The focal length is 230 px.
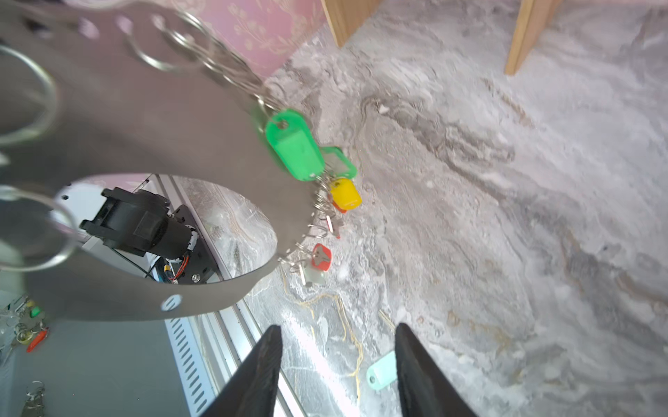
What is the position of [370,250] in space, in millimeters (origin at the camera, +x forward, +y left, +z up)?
(327, -48, -62)

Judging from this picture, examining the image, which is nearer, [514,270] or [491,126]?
[514,270]

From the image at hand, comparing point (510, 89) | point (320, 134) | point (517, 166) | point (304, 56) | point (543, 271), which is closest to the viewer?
point (543, 271)

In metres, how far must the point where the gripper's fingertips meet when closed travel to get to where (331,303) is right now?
0.232

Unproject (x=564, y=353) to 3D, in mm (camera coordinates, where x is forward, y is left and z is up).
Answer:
(218, -213, -131)

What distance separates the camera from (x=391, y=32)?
21.20 inches

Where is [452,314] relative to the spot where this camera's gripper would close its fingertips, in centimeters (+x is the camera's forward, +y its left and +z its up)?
(16.7, -13.1, -6.6)

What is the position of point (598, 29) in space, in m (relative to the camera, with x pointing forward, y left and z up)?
(0.355, -0.400, 0.248)

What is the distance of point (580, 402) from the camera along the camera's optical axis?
0.661ft

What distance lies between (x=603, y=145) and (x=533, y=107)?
9.2 cm

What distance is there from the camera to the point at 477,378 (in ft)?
0.758

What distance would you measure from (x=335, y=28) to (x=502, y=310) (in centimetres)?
60.8

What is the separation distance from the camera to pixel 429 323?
265mm

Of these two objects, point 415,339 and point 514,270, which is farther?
point 514,270

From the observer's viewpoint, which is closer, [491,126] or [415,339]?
[415,339]

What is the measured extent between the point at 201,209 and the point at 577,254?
1.955 feet

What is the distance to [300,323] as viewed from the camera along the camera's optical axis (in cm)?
31.6

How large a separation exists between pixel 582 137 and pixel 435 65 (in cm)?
25.4

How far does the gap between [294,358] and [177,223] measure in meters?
0.303

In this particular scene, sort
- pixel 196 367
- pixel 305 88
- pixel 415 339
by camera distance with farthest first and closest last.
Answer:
pixel 305 88 > pixel 196 367 > pixel 415 339

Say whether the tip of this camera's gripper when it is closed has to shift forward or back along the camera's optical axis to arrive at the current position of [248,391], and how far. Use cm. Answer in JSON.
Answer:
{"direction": "back", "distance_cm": 2.9}

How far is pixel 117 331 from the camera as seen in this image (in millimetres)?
424

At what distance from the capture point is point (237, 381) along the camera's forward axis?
2.64 inches

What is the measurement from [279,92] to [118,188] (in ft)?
1.282

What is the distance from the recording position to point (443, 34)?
0.473 metres

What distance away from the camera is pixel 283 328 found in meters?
0.321

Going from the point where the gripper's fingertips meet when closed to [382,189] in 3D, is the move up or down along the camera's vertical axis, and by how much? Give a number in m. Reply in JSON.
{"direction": "up", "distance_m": 0.071}
